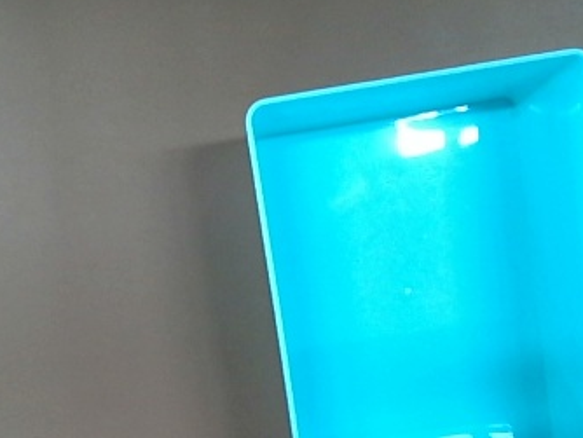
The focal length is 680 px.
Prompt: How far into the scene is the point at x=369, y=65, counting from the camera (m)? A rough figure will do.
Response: 0.59 metres.

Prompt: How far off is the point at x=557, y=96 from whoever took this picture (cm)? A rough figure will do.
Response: 54 centimetres.

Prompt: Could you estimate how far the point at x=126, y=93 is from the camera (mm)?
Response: 563 millimetres.

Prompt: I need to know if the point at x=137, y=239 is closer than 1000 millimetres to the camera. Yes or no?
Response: Yes.

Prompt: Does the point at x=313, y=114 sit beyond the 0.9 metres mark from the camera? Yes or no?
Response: No.

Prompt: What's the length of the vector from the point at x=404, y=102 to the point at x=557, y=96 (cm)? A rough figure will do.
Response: 11 centimetres.

